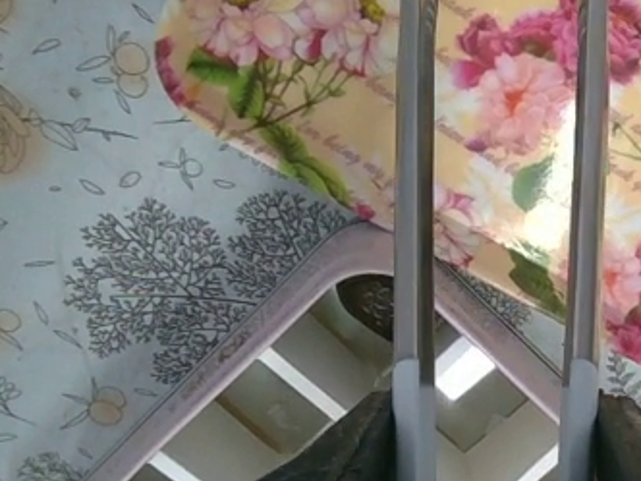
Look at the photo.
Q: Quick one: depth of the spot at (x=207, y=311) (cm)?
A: about 30 cm
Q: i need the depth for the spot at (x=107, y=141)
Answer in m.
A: about 0.29 m
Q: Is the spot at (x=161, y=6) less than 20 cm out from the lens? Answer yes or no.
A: no
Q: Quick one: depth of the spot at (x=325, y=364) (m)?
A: about 0.26 m
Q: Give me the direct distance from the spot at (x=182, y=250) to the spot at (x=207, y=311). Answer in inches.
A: about 1 in
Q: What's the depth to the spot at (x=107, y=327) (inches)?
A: about 12 in
